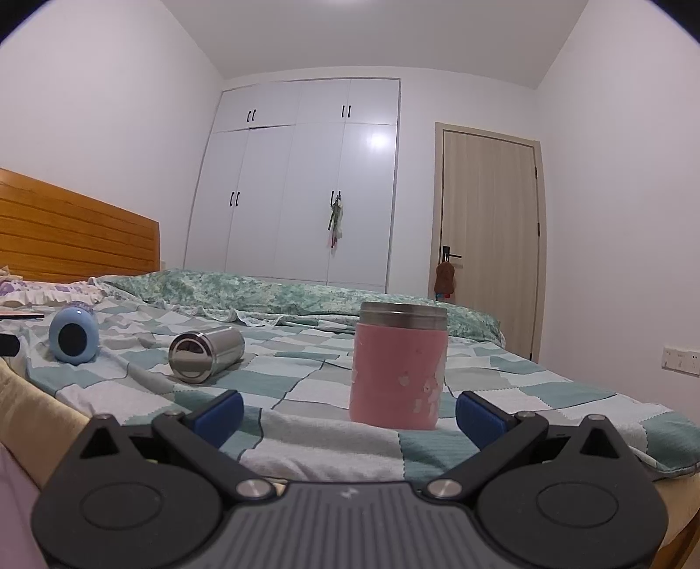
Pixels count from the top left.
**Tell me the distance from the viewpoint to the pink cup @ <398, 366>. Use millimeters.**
253

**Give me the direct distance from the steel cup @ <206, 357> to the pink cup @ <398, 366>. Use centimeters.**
23.6

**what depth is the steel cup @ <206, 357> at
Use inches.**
14.1

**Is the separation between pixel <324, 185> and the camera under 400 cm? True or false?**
true

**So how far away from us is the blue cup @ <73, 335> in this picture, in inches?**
12.5

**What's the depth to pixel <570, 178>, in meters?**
1.814

